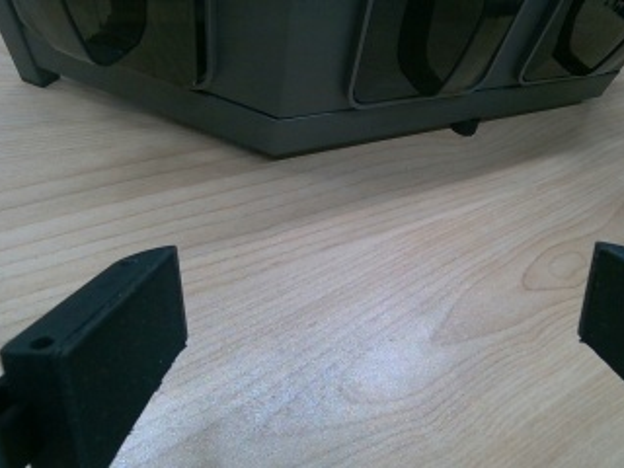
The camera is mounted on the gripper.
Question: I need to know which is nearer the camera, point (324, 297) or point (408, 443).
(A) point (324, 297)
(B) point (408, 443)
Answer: (B) point (408, 443)

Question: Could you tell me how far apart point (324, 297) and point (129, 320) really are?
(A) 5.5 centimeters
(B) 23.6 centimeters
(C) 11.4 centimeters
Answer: (C) 11.4 centimeters

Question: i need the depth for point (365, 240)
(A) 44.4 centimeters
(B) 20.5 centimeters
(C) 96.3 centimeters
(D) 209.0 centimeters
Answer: (B) 20.5 centimeters

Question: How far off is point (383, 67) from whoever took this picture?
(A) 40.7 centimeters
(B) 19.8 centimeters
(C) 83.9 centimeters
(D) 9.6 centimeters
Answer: (B) 19.8 centimeters

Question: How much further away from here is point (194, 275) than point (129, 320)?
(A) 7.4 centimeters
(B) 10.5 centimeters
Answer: (B) 10.5 centimeters

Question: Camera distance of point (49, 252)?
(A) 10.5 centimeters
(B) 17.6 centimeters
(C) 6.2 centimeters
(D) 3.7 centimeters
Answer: (B) 17.6 centimeters

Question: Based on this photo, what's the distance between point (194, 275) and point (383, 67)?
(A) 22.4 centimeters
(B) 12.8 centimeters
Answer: (B) 12.8 centimeters

